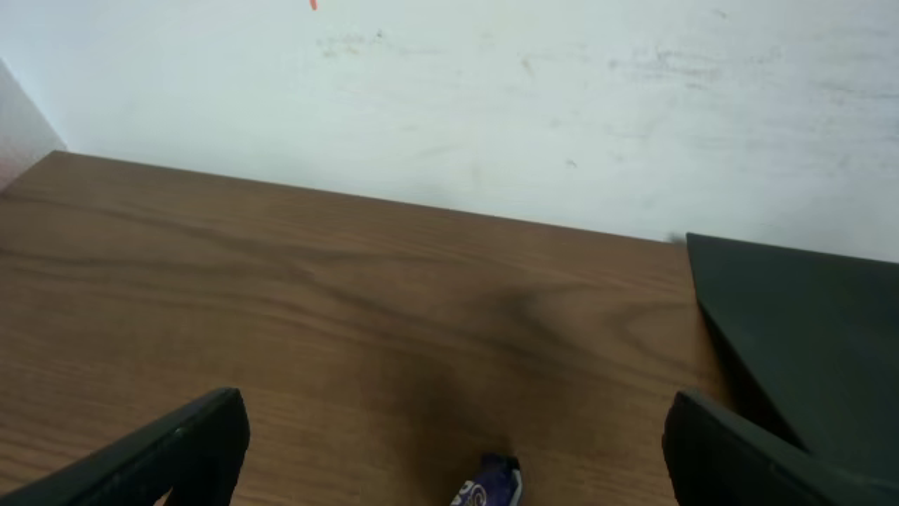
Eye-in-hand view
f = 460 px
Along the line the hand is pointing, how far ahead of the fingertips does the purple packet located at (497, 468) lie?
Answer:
0.111 meters
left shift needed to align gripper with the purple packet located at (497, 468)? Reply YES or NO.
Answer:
NO
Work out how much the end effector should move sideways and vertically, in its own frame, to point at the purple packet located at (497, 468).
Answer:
right by 0.027 meters, then down by 0.156 meters
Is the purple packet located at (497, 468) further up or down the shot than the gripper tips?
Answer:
down
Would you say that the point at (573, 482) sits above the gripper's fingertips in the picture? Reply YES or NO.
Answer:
NO
